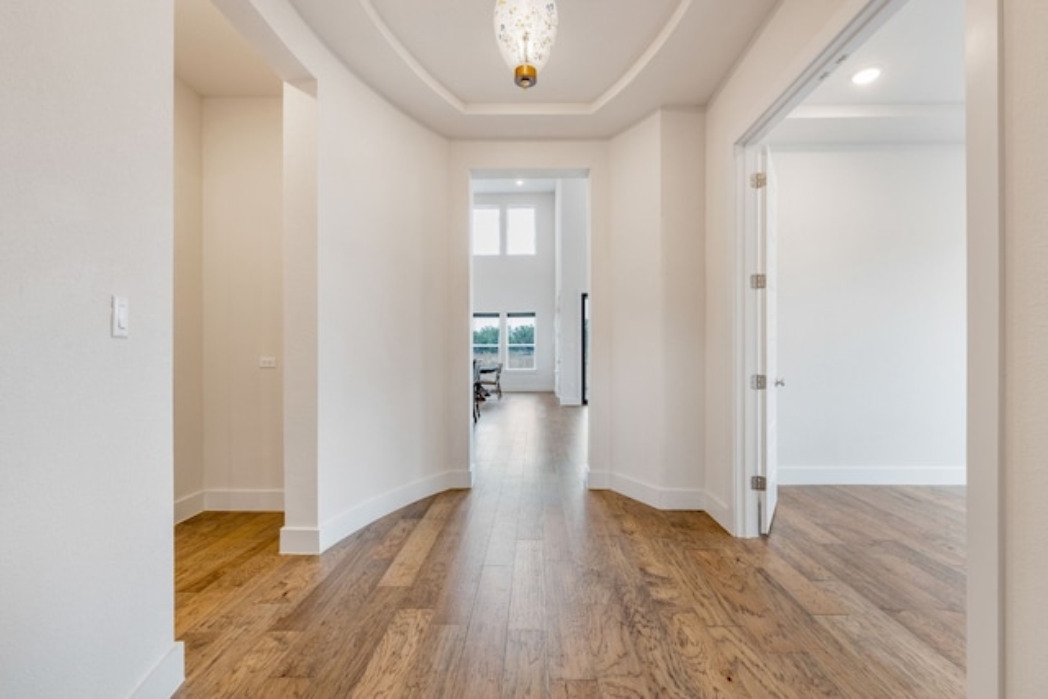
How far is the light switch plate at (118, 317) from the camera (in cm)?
131.3
